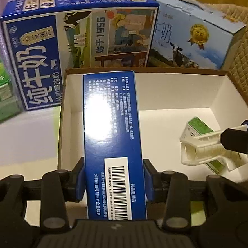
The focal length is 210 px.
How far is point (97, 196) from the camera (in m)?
0.126
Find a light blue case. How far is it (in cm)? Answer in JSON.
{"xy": [194, 37], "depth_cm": 42.8}
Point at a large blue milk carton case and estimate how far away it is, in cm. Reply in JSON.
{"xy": [79, 45], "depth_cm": 36.8}
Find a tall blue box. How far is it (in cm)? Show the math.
Position in the image: (111, 130)
Edge pixels: (83, 147), (141, 145)
Size in the image = √((141 - 83)² + (147 - 145)²) = 58 px
Physical size ≈ 3.8 cm
Depth = focal length · physical size / size in the image = 210 · 3.8 / 58 = 13.8 cm
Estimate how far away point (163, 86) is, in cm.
42.3
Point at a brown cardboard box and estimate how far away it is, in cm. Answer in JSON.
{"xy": [232, 86], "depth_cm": 39.9}
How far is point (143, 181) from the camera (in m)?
0.129
